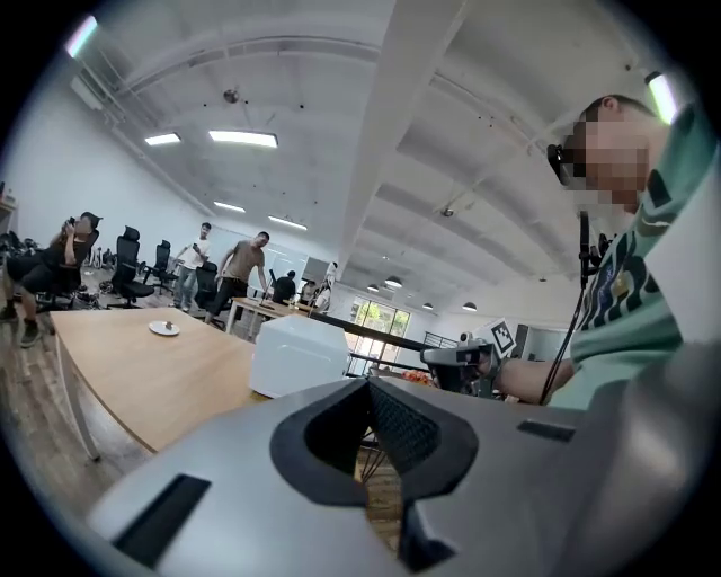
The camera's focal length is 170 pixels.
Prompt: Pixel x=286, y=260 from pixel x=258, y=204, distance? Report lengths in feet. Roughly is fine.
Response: 8

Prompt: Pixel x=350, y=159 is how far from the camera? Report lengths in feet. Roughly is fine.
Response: 9

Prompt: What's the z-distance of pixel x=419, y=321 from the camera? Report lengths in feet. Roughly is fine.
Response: 27

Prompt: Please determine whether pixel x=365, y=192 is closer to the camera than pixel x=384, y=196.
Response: Yep.

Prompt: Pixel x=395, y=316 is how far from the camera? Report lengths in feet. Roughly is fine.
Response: 23

